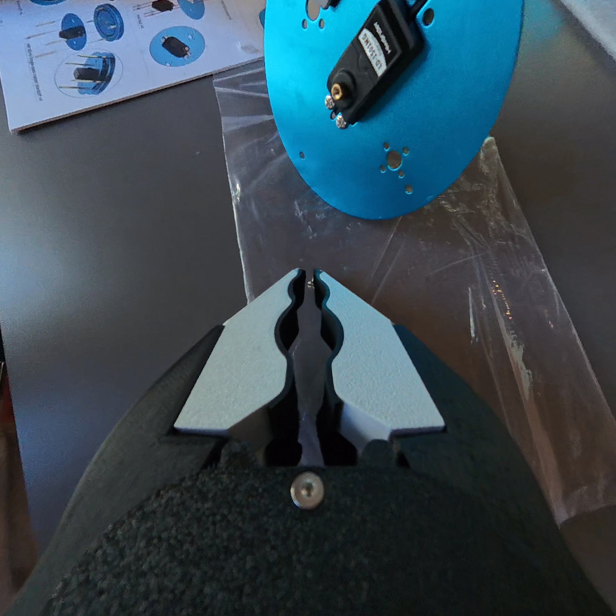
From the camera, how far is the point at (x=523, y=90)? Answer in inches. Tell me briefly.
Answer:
Along the camera's viewing axis, the point at (x=523, y=90) is 7.3 inches out.
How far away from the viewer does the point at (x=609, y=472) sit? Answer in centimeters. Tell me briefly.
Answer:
Relative to the camera, the point at (x=609, y=472) sits at a depth of 13.4 centimeters.
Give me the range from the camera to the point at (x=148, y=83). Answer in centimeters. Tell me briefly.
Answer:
The distance between the lens and the point at (x=148, y=83) is 19.1 centimeters.
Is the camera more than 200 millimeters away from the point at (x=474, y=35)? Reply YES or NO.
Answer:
NO.
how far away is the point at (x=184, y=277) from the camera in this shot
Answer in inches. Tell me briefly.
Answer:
Measured from the camera, the point at (x=184, y=277) is 6.3 inches away.
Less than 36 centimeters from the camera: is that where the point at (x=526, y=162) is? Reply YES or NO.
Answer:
YES.
